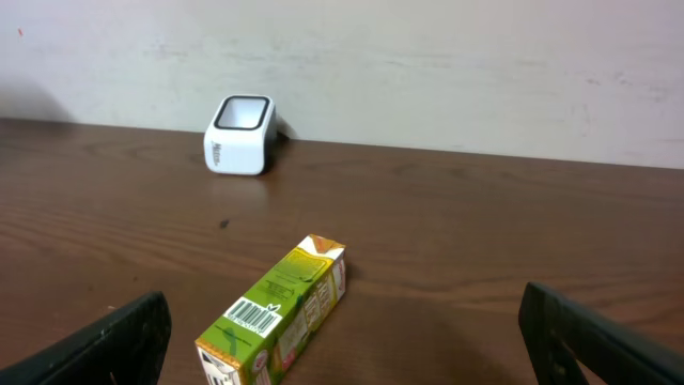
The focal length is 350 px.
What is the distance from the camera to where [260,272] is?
34.0 centimetres

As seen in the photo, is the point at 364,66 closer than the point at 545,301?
No

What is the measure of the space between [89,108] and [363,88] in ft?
1.765

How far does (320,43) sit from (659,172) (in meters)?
0.556

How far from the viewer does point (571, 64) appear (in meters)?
0.486

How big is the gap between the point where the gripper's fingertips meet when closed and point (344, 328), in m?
0.207

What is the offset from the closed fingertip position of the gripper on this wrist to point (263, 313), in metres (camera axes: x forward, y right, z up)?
(0.133, -0.050, -0.046)

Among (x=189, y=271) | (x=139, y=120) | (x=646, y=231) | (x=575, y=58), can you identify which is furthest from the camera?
(x=139, y=120)

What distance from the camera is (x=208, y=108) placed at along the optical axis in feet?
2.047

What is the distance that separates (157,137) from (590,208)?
68.9 centimetres

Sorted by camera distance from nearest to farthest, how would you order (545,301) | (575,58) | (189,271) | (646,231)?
(545,301) → (189,271) → (646,231) → (575,58)

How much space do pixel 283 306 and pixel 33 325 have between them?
22.2 centimetres

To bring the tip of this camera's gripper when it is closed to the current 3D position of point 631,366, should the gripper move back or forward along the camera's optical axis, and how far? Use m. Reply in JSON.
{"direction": "back", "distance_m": 0.035}

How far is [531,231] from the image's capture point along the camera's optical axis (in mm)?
401

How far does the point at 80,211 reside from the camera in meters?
0.425

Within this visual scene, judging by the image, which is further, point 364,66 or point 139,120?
point 139,120

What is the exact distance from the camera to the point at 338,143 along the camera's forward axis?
0.604 metres

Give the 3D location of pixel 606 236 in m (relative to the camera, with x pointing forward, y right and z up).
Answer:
(0.392, 0.306, -0.052)

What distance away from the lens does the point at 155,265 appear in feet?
1.135

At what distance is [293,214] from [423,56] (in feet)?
1.005

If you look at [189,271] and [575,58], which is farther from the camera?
[575,58]

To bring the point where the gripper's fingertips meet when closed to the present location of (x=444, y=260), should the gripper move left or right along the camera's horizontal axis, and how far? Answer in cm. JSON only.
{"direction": "right", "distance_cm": 10.9}

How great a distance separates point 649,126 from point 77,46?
94.2 cm

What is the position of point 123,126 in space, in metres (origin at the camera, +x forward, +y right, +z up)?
(0.672, -0.421, 0.126)

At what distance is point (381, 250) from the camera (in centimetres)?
37.1

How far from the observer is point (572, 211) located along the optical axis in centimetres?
43.6

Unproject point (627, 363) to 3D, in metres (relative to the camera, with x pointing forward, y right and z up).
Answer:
(0.060, 0.051, -0.030)
